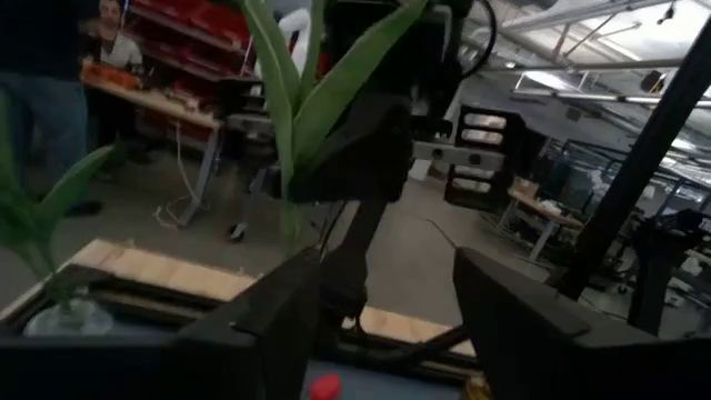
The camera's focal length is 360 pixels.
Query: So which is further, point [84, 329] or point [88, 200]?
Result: point [88, 200]
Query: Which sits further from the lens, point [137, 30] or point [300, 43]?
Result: point [137, 30]
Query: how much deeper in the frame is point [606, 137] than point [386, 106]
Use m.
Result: 4.76
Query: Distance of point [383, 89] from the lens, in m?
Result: 0.22
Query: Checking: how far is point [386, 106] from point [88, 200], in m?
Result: 2.75
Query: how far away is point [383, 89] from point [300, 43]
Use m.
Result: 2.21
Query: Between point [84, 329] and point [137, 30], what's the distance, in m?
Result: 3.85
